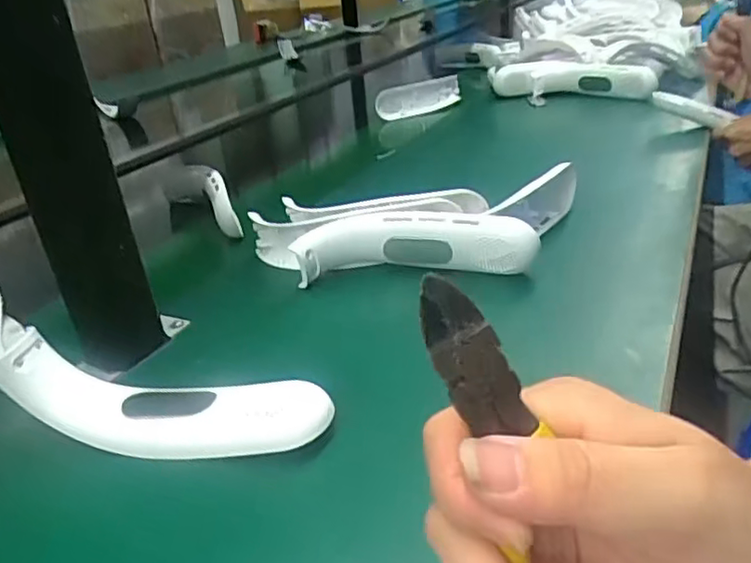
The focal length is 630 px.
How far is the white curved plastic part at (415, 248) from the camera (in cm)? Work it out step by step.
Opposite edges: (292, 253), (540, 237)
True span ≈ 21.2 cm
Span in the image = √((540 - 292)² + (253 - 237)²) = 249 px
Depth = focal length · true span / span in the image = 630 · 21.2 / 249 = 53.6 cm
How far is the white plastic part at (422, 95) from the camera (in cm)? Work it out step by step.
Opposite edges: (374, 108), (459, 90)
True span ≈ 15.4 cm
Span in the image = √((459 - 374)² + (108 - 90)²) = 87 px
Depth = focal length · true span / span in the image = 630 · 15.4 / 87 = 111.5 cm
